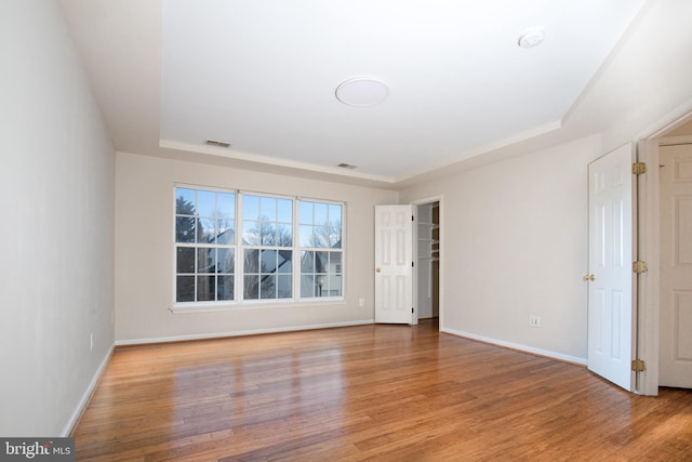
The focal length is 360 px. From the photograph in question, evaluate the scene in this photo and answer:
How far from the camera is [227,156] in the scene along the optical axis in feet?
16.1

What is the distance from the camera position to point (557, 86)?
9.91ft

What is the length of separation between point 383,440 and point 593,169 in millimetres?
3382

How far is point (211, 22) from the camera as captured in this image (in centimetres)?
226

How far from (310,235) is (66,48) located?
4.40 metres

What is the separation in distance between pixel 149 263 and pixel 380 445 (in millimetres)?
3972

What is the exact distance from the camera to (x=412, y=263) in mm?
6551

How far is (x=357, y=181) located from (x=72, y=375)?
15.4 ft

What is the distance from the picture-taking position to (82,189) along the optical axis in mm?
2686

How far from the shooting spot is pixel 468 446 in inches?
86.6

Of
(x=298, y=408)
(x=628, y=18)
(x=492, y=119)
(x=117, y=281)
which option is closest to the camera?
(x=628, y=18)

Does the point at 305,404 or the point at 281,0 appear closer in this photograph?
the point at 281,0

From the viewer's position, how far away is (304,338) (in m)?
5.25

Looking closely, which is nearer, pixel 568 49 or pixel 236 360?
pixel 568 49

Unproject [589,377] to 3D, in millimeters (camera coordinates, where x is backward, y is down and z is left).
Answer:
(-3514, 1417, -2367)

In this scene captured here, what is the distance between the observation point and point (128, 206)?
4.75 m

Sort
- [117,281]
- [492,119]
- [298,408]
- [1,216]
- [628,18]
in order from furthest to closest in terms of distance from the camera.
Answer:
[117,281] → [492,119] → [298,408] → [628,18] → [1,216]

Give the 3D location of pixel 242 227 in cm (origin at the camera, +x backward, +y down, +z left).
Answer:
(-556, -5, 159)

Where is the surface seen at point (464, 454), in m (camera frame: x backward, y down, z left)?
(-2.10, 1.30, -0.69)

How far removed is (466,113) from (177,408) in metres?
3.64

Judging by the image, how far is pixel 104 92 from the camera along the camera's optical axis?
2.99m

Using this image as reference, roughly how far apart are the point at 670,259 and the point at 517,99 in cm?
202

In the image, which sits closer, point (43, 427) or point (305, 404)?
point (43, 427)
